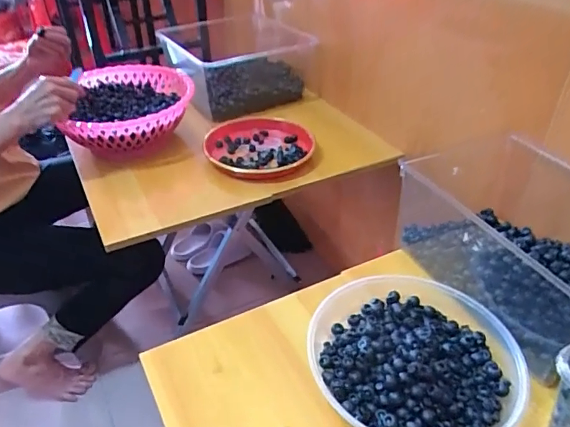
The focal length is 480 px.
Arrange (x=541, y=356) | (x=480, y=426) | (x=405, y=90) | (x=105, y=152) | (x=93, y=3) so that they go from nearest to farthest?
(x=480, y=426) → (x=541, y=356) → (x=105, y=152) → (x=405, y=90) → (x=93, y=3)

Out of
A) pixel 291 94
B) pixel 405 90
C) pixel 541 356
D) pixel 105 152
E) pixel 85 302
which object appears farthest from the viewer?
pixel 405 90

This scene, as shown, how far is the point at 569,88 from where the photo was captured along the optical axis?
26.03 inches

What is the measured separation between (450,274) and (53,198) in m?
0.878

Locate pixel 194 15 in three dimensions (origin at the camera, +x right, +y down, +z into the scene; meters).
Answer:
(-0.351, -0.770, 1.839)

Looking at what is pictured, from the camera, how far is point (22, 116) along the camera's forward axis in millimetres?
794

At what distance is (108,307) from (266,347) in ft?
1.906

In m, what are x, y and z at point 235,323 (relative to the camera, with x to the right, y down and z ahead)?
(-0.064, 0.143, 0.617)

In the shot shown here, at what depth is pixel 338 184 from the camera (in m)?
1.368

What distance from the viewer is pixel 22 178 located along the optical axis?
0.940 meters

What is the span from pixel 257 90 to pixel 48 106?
480 millimetres

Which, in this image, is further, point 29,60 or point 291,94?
point 291,94

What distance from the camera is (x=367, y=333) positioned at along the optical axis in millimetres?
574

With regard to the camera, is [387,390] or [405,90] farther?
[405,90]

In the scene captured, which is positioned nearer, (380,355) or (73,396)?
(380,355)

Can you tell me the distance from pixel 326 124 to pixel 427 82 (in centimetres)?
45.3

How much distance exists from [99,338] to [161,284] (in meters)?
0.211

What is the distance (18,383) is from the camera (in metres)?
1.033

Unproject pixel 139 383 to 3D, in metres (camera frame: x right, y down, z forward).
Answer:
(-0.342, 0.400, 1.110)

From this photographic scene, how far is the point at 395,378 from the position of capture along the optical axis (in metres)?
0.510

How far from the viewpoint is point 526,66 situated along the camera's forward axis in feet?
3.822

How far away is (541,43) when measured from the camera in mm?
1066

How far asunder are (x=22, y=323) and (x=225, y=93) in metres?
0.874
